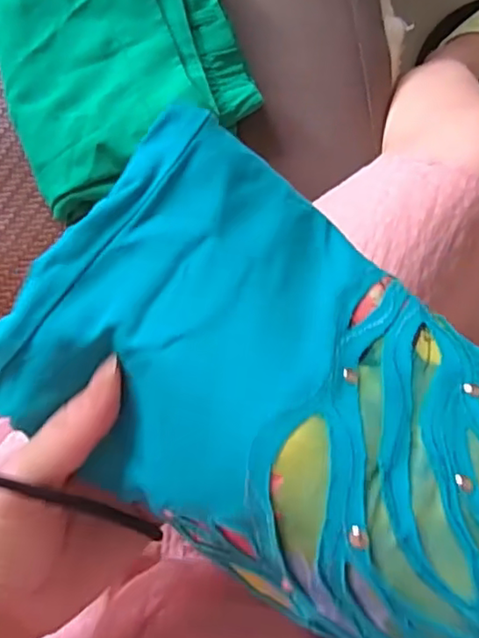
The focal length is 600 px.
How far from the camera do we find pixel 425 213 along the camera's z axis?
0.378 meters

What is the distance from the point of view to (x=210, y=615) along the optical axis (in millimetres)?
300

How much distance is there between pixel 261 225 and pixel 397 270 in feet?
0.558

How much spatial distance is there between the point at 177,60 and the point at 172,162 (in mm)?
245

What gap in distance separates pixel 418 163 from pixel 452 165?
0.072 feet

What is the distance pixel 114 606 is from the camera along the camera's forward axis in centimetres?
30.4

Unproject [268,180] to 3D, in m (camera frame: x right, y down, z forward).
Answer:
(0.012, -0.057, 0.239)

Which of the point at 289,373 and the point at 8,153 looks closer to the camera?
the point at 289,373

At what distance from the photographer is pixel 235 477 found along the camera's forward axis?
20.7 centimetres

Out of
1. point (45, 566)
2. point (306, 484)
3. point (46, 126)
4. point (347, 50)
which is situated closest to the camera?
point (306, 484)

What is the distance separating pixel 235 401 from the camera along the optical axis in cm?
20.4

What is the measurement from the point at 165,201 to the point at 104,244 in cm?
2.7

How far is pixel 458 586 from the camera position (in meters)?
0.203

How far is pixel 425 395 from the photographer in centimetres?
22.0

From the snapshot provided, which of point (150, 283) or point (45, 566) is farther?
point (45, 566)

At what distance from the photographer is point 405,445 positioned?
8.27 inches

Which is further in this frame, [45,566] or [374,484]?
[45,566]

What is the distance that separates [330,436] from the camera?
203 mm

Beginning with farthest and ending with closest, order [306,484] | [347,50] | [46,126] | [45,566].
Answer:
[347,50], [46,126], [45,566], [306,484]

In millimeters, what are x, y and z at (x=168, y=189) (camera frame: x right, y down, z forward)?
(-26, -49, 217)

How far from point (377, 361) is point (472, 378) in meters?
0.036

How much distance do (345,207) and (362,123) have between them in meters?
0.118

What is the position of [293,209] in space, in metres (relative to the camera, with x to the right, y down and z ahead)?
(0.022, -0.045, 0.241)
